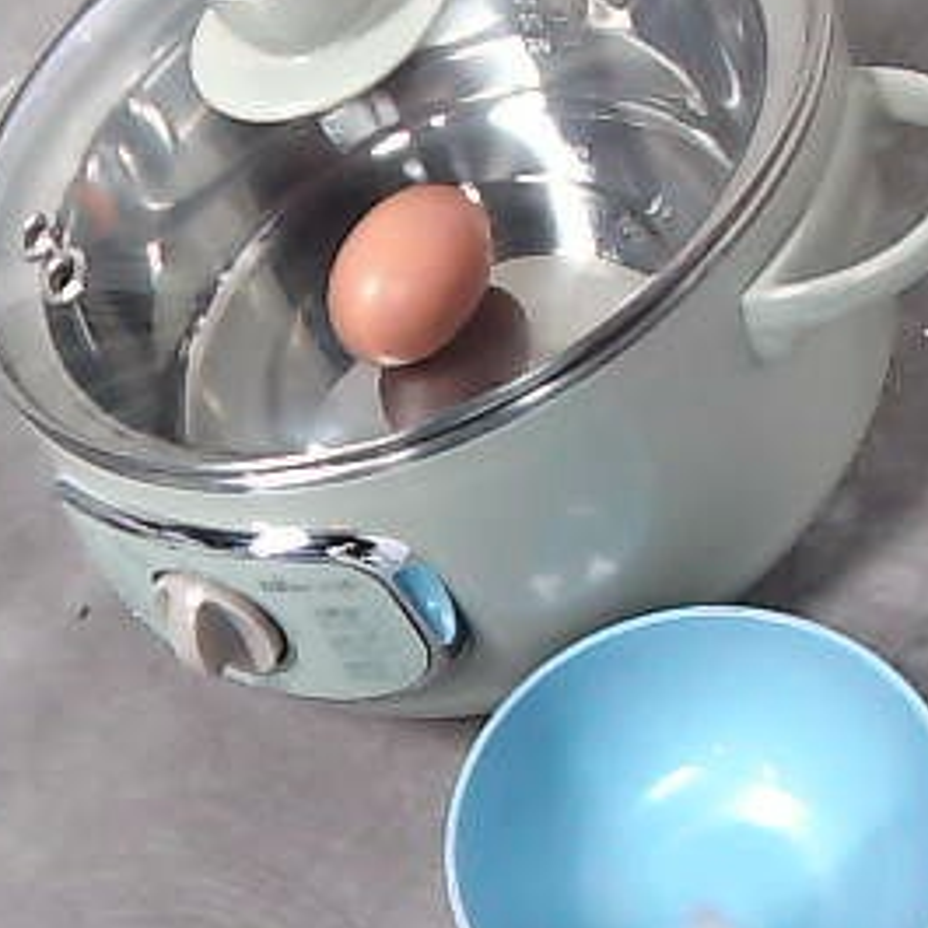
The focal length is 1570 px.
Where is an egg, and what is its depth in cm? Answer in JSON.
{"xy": [407, 281], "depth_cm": 45.2}
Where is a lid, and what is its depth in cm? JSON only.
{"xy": [579, 36], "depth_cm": 45.7}
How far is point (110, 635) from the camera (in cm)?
54.5
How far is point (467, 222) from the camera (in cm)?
45.9
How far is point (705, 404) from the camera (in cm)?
37.0
